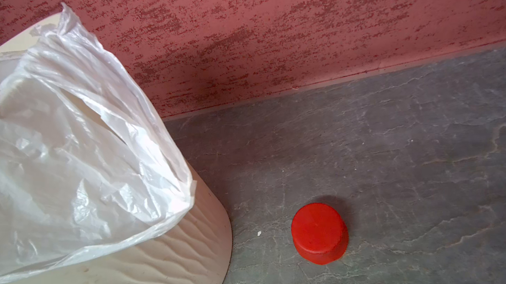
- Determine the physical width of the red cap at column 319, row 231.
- 6.5 cm
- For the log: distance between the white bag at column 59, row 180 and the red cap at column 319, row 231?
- 25.9 cm
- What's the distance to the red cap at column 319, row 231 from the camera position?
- 29.1 cm
